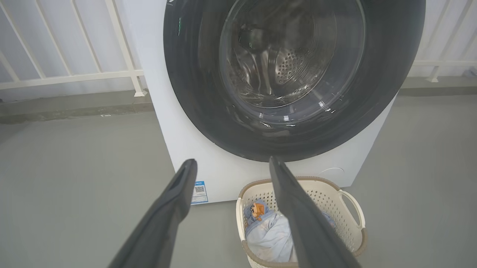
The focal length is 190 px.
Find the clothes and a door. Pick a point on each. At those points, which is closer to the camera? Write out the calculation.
Clothes: at (267, 234), depth ≈ 44.7 cm
Door: at (193, 93), depth ≈ 35.7 cm
Depths: 35.7 < 44.7
Closer to the camera: door
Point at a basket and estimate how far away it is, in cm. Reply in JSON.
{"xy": [352, 219], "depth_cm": 43.9}
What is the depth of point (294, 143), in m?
0.45
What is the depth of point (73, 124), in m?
1.02
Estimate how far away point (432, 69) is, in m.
1.20
